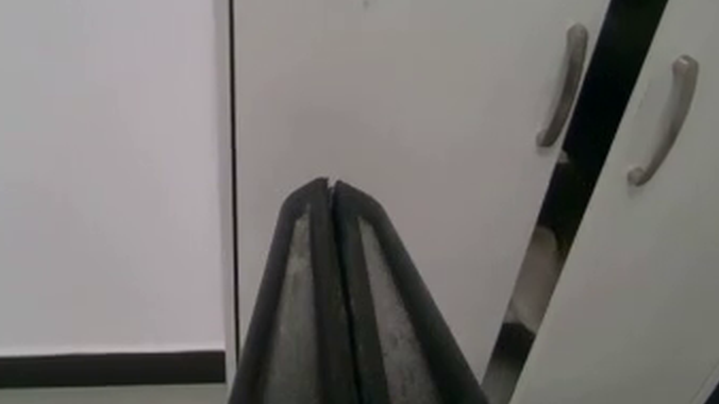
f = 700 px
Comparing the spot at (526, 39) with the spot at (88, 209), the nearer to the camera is the spot at (526, 39).
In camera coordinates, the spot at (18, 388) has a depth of one hundred centimetres.
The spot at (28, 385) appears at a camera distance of one hundred centimetres.
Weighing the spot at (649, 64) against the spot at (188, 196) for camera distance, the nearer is the spot at (649, 64).
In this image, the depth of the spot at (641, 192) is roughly fifty-nine centimetres.
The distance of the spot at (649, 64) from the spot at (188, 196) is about fifty-four centimetres.
